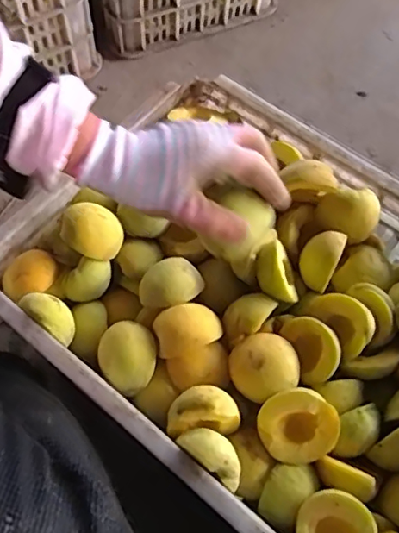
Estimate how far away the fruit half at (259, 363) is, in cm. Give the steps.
Endpoints: (228, 368), (300, 368)
Physical size ≈ 6.4 cm
Size in the image = 300 - 228 = 72 px
Focal length ≈ 540 px
Distance from the camera = focal length × physical size / size in the image = 540 × 6.4 / 72 = 48.0 cm
